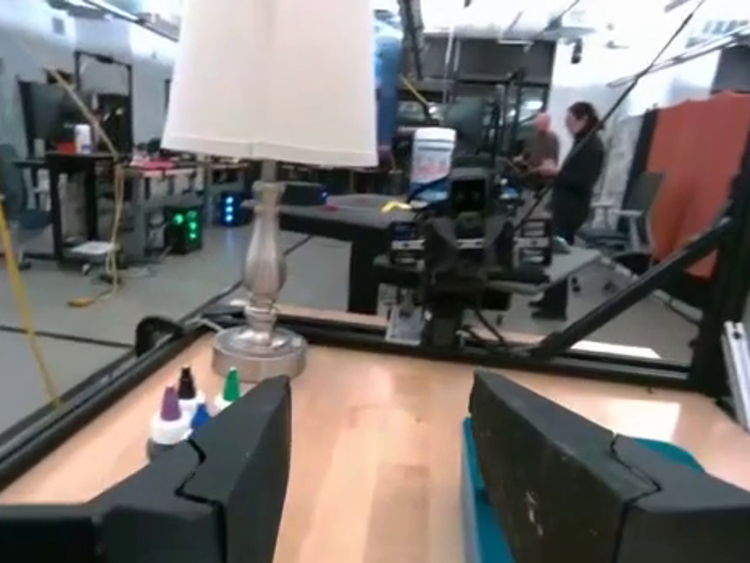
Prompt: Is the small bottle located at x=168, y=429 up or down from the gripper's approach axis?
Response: down

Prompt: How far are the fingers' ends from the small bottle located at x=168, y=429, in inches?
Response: 11.2in

